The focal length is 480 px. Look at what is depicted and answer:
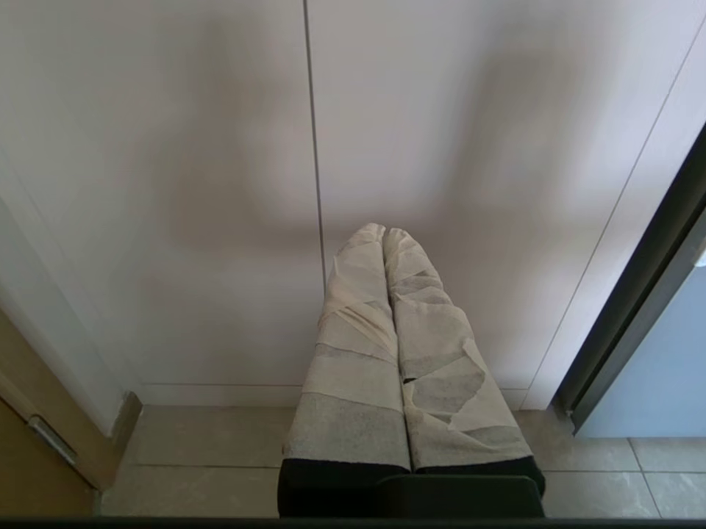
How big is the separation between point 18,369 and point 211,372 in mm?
400

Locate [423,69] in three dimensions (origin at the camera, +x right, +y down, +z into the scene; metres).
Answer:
(0.084, -0.231, 0.571)

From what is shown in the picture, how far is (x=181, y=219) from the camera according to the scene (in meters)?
0.712

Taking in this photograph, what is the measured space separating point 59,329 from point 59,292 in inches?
2.44

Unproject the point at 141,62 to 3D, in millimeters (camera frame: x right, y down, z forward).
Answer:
(-245, -235, 549)

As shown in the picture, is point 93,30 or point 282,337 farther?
point 282,337

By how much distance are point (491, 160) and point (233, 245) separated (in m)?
0.405

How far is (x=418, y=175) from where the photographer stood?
2.217ft

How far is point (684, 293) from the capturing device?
2.441ft

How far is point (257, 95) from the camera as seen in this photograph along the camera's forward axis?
0.585 meters

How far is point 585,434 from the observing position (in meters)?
1.084

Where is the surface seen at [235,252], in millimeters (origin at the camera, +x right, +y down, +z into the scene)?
(-188, -19, 764)

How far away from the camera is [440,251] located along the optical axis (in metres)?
0.776

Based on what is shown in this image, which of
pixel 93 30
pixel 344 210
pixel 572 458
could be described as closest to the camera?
pixel 93 30

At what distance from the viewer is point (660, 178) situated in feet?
2.281

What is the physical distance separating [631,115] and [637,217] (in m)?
0.186

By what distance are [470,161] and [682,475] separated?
901 millimetres

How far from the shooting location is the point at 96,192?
66.9 centimetres

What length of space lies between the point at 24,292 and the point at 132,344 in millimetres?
265

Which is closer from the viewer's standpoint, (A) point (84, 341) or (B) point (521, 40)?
(B) point (521, 40)

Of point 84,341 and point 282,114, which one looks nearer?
point 282,114

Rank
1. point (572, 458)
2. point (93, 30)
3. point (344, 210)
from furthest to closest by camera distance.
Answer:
point (572, 458), point (344, 210), point (93, 30)

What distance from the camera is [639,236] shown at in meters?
0.773
